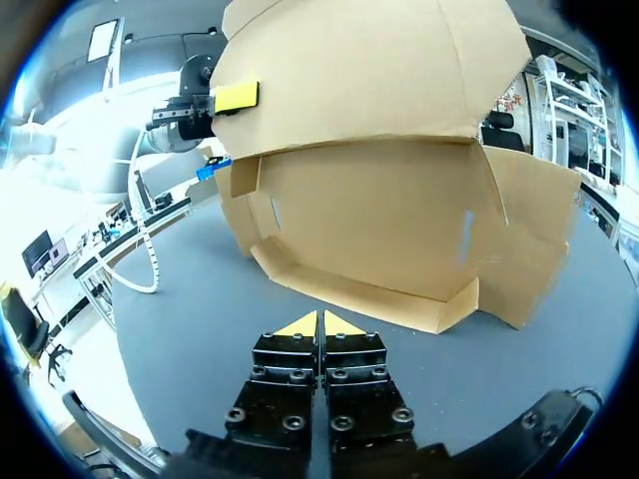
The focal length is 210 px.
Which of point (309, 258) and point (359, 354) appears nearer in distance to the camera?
point (359, 354)

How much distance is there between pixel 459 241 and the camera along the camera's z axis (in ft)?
0.422

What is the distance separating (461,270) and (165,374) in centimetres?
28.0

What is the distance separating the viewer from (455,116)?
0.066m

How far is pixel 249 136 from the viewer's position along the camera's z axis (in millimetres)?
152

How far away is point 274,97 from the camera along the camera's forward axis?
0.399ft

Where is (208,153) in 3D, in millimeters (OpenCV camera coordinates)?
(-1812, -1386, 2807)

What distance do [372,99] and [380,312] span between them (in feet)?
0.533

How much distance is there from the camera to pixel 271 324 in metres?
0.181

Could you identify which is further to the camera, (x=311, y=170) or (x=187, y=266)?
(x=187, y=266)

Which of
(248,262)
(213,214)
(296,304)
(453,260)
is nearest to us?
(453,260)

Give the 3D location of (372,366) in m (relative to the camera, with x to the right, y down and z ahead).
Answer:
(0.020, 0.049, 0.069)

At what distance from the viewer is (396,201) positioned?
0.475 ft

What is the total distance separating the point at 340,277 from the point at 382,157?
0.138 m

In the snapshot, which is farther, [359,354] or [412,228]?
[412,228]

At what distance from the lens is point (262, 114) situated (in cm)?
13.4

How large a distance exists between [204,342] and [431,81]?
0.258m

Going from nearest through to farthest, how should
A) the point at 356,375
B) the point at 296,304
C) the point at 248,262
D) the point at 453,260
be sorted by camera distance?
the point at 356,375 → the point at 453,260 → the point at 296,304 → the point at 248,262

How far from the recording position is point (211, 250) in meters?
0.344

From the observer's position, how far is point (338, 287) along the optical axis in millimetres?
214

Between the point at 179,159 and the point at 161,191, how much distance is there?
1.891 ft

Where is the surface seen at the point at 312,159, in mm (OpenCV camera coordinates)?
(-8, -69, 171)

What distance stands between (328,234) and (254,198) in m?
0.106
